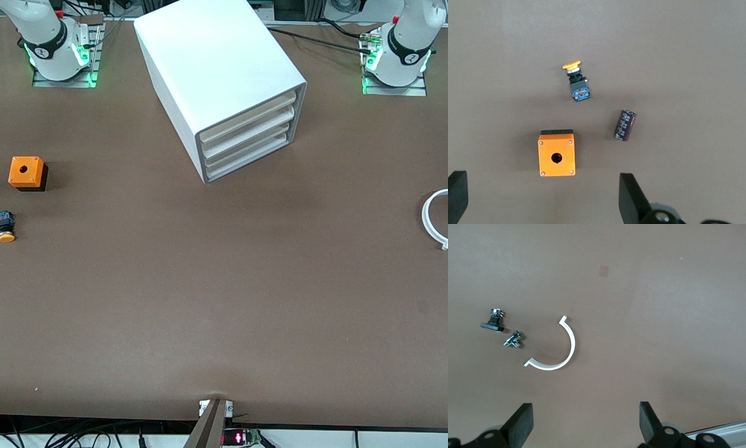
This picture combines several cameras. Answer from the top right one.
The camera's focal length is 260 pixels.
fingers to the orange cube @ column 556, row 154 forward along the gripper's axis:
35.6 cm
